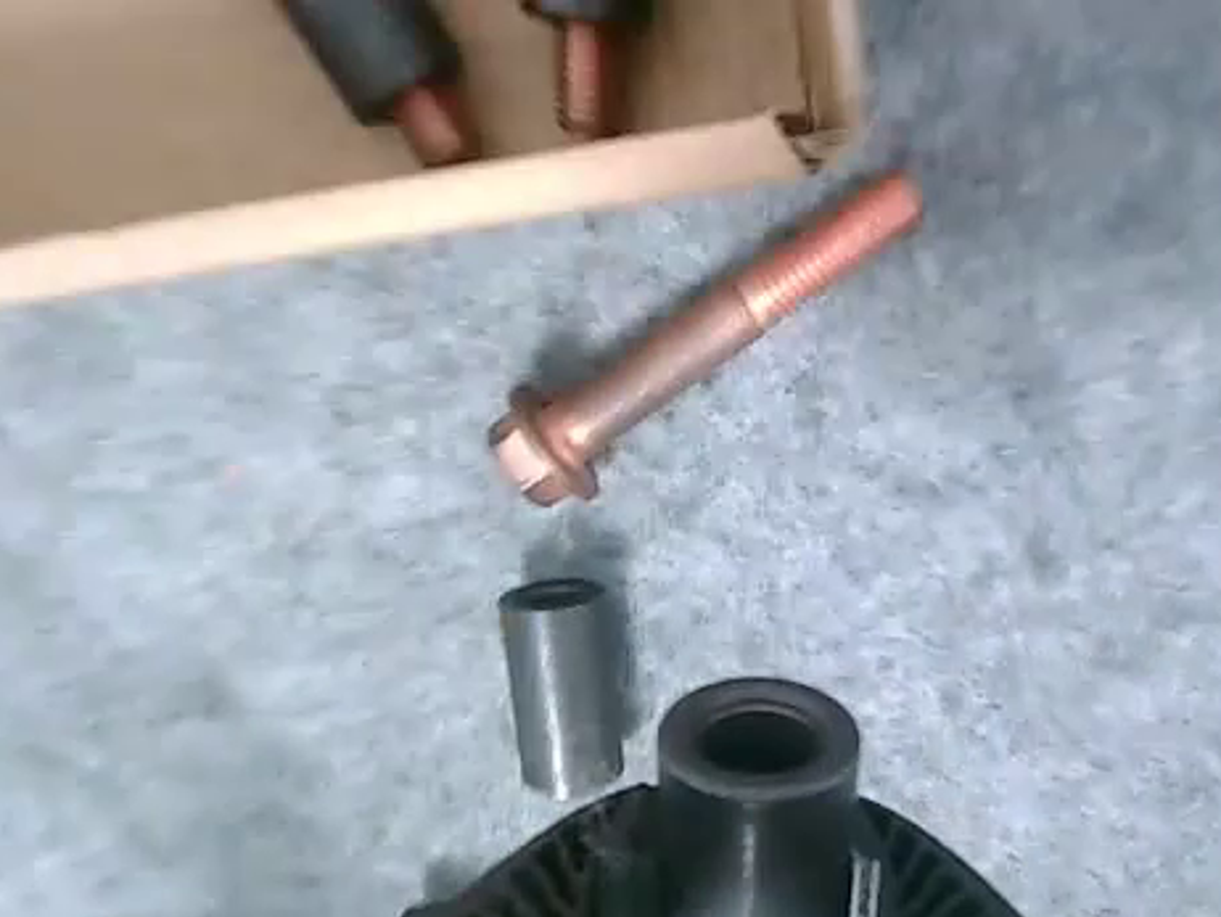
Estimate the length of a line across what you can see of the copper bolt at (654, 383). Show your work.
Actual size ~ 6.8 cm
Opposite edges: (503, 471), (885, 250)
Size in pixels = sqrt((885 - 503)**2 + (471 - 250)**2) = 441 px
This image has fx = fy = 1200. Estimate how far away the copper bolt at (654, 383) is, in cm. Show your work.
Distance = focal length * actual size / size in pixels = 1200 * 6.8 / 441 = 18.5 cm
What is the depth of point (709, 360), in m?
0.184
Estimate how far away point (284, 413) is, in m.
0.200
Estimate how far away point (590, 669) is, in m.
0.197
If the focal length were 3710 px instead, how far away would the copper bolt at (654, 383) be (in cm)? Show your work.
Distance = focal length * actual size / size in pixels = 3710 * 6.8 / 441 = 57.2 cm
